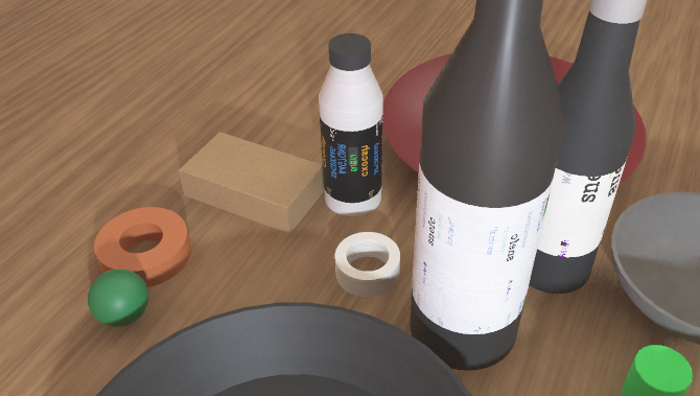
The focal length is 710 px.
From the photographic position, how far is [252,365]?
463 mm

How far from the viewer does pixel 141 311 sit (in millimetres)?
494

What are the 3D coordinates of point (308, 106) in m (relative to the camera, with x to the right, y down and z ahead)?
(-0.041, -0.091, 0.698)

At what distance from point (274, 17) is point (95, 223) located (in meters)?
0.36

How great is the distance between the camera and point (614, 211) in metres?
0.58

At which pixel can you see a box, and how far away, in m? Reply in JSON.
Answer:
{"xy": [253, 181], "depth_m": 0.572}

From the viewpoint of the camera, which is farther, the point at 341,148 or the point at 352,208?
the point at 352,208

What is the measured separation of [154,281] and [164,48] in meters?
0.34

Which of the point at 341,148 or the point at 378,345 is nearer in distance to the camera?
the point at 378,345

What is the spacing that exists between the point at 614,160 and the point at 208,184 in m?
0.32

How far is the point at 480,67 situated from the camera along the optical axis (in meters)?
0.34

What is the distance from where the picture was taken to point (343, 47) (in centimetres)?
49.7

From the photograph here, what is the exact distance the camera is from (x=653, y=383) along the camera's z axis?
41.8 cm

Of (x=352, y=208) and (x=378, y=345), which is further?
(x=352, y=208)

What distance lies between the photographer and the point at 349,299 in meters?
0.52

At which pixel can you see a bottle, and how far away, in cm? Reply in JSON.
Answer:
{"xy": [351, 127], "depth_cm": 52.1}

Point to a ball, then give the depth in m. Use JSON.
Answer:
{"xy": [118, 298], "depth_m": 0.480}

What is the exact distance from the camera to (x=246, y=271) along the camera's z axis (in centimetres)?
54.0

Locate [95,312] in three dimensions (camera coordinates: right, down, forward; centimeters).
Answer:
(-17.1, 7.7, 48.4)
